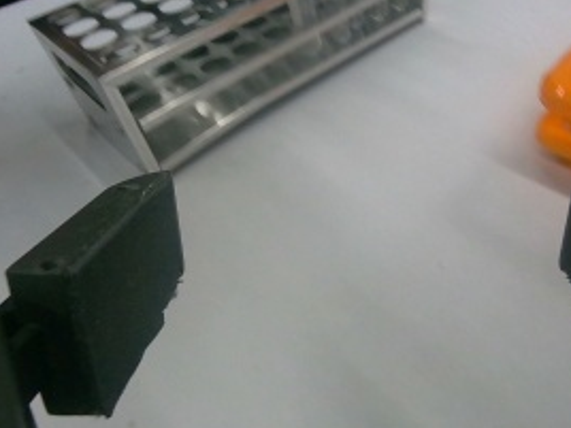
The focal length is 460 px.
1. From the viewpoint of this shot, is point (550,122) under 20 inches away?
yes
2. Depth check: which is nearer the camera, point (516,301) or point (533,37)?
point (516,301)
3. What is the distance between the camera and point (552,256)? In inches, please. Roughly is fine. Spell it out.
eight inches
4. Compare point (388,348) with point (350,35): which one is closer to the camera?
point (388,348)
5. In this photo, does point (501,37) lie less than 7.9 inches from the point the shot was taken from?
no
